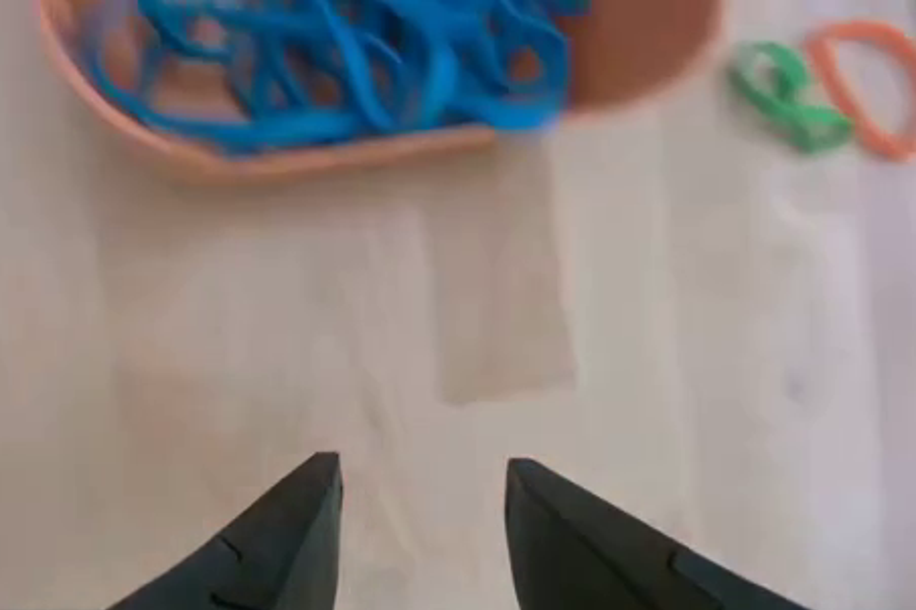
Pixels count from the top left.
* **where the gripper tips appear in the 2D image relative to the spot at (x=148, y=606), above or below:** Above.
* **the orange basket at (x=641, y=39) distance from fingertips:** 138 millimetres.
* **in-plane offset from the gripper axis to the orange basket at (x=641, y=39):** Right 62 millimetres, then up 77 millimetres.
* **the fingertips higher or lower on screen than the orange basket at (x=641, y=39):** Lower.
